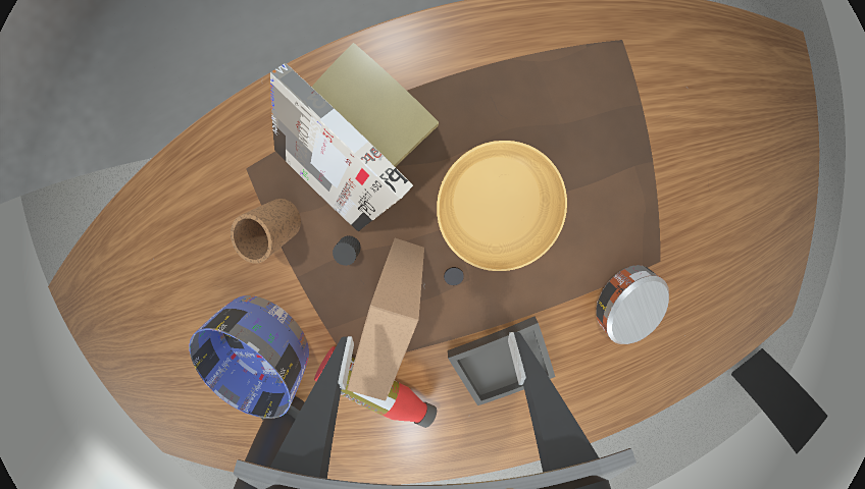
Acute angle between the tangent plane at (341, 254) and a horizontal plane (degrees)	0
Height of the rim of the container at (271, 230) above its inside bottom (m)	0.051
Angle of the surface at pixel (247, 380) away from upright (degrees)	4
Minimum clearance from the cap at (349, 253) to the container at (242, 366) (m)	0.100
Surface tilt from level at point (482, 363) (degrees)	0
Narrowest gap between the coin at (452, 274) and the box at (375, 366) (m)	0.025
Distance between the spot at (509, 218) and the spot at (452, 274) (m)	0.072
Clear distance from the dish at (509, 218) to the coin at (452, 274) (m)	0.025
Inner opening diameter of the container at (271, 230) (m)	0.034
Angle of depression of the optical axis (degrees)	70
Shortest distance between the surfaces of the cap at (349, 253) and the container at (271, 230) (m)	0.040
